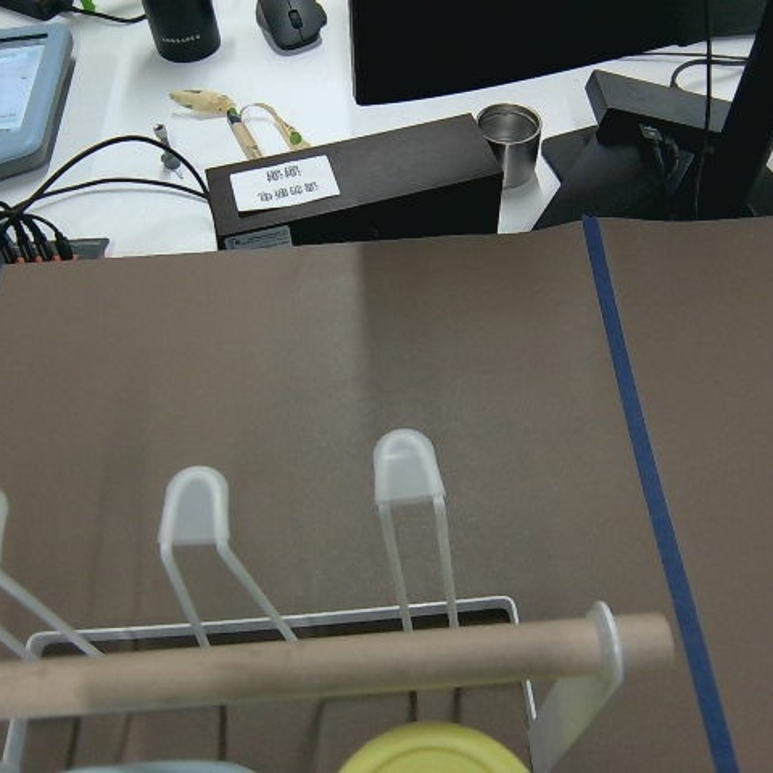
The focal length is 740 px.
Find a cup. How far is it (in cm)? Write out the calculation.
Position in the image: (511, 128)
Endpoints: (501, 103), (531, 178)
Span in pixels = √((531 − 501)² + (178 − 103)²) = 81 px
Actual span ≈ 6.9 cm
Depth = focal length × actual span / span in pixels = 740 × 6.9 / 81 = 63.0 cm
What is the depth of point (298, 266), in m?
0.49
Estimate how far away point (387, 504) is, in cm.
22.4
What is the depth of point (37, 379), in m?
0.45
